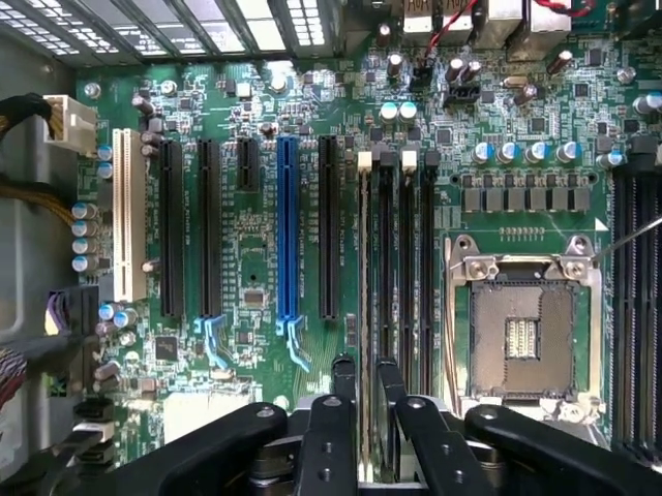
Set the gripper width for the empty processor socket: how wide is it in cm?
4.8 cm
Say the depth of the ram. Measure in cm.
20.3 cm
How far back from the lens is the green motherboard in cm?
21.0 cm
